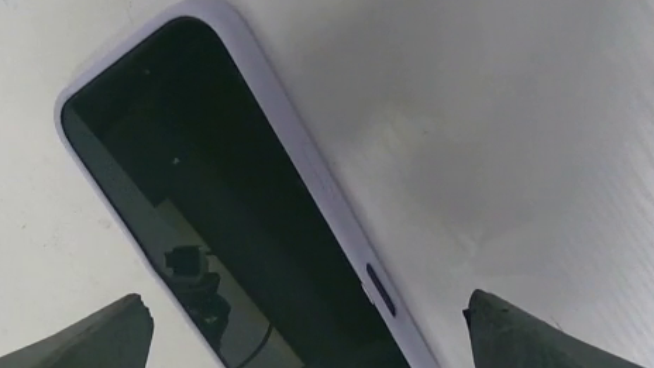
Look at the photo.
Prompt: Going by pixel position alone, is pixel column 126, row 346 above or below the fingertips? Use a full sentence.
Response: Pixel column 126, row 346 appears below the fingertips in the frame.

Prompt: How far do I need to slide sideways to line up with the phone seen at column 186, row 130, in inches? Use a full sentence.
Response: Measured left/right from the fingertips, the phone seen at column 186, row 130 sits 1.4 inches to the left.

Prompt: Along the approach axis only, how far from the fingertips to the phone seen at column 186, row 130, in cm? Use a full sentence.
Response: Along the gripper's pointing direction, the phone seen at column 186, row 130 lies ahead of the fingertips by 4.3 centimetres.

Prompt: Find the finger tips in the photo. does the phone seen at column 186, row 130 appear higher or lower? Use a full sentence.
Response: In the photo, the phone seen at column 186, row 130 appears higher than the finger tips.

